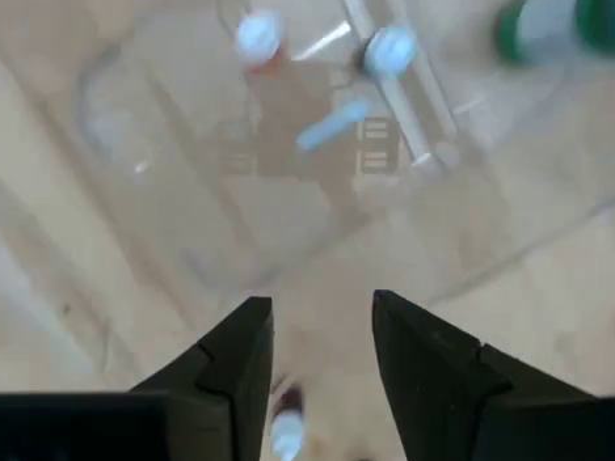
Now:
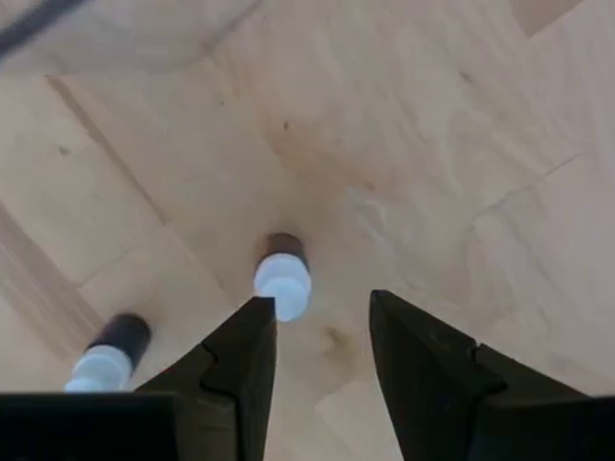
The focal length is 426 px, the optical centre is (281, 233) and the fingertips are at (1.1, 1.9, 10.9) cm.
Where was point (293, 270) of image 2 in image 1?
[292, 427]
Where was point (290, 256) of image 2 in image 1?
[291, 411]
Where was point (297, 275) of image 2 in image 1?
[294, 430]
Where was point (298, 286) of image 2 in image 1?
[295, 438]
